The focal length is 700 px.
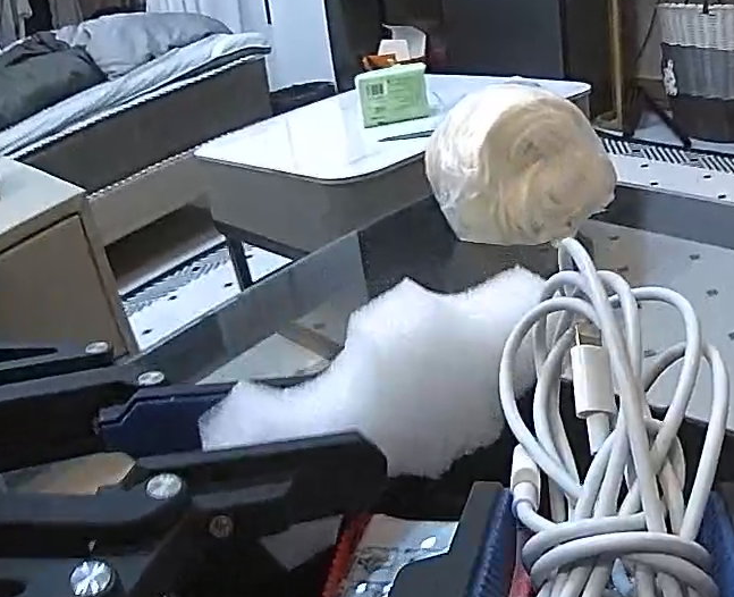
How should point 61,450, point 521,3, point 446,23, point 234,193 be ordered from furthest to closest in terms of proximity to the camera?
point 446,23, point 521,3, point 234,193, point 61,450

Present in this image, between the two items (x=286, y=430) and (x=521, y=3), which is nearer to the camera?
(x=286, y=430)

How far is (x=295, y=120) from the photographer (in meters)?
1.398

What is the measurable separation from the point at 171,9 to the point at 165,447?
11.612 ft

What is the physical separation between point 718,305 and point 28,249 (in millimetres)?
631

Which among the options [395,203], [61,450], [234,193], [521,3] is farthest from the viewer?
[521,3]

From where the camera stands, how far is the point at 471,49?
7.552 feet

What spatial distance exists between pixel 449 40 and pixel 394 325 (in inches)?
94.29

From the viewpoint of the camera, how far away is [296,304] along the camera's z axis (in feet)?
1.470

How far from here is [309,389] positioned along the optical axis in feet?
0.530

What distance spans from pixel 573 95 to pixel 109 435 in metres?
1.173

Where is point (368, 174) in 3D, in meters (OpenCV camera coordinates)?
(-0.003, -0.170, 0.961)

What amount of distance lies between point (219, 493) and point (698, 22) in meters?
2.055

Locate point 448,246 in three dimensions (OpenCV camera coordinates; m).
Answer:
(0.056, -0.035, 0.474)

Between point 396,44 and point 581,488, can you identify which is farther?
point 396,44

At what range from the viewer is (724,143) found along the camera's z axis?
186.1 centimetres

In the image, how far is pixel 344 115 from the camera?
1.335m

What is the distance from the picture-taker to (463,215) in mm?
439

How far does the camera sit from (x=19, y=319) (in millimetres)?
656

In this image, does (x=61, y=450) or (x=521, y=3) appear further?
(x=521, y=3)

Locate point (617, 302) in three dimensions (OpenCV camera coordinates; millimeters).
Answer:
(47, 1, 125)

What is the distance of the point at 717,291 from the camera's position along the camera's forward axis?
355mm
